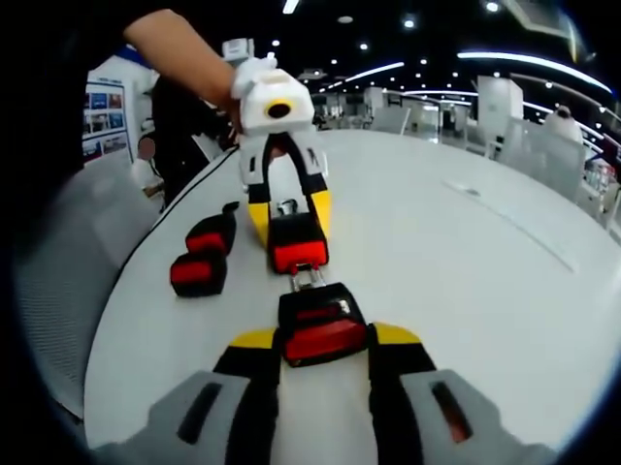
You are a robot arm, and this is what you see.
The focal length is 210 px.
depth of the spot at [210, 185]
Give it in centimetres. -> 47.1 centimetres.
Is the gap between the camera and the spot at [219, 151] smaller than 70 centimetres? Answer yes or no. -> No.
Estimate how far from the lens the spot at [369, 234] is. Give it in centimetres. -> 22.0 centimetres.
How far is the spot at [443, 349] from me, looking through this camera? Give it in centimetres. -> 10.2 centimetres.
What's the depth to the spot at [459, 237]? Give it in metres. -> 0.200 metres.
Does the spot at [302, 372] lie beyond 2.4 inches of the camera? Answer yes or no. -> Yes.
